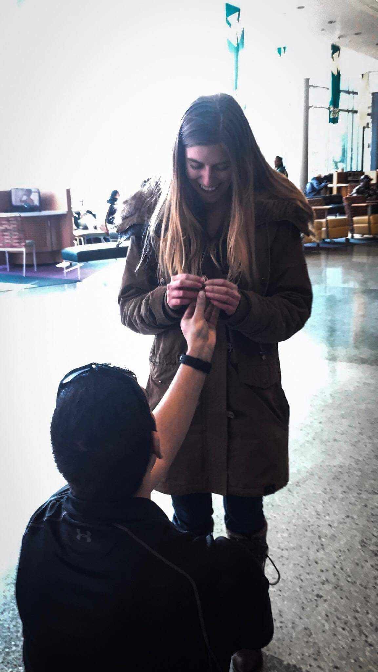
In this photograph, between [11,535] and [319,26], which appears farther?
[319,26]

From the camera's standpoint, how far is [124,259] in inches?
459

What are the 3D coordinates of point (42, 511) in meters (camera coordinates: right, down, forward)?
(-0.23, 0.27, 0.89)

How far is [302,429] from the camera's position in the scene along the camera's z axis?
309 centimetres

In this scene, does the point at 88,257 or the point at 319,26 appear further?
the point at 319,26

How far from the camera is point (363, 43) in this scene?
16.1 metres

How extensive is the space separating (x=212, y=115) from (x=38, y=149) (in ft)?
37.1

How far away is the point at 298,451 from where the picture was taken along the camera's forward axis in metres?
2.84

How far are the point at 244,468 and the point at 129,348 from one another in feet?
10.9

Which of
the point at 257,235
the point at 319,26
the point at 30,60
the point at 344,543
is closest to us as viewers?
the point at 257,235

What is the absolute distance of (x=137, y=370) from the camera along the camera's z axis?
3980 millimetres

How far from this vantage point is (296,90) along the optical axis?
55.8 ft

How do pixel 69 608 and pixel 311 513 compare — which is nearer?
pixel 69 608

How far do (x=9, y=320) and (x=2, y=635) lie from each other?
4.56 metres

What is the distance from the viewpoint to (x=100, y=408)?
808 millimetres

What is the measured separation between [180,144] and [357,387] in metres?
2.68

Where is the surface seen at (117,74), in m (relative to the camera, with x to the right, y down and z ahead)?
(-1.48, -5.41, 11.80)

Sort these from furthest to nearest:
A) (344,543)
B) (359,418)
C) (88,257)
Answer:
1. (88,257)
2. (359,418)
3. (344,543)

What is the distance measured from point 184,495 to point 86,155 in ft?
39.7

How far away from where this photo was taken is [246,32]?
1310 cm

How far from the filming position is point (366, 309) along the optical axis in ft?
18.6

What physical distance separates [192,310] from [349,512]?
141 cm

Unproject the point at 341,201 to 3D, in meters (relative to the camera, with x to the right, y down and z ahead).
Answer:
(4.19, -3.69, 15.62)
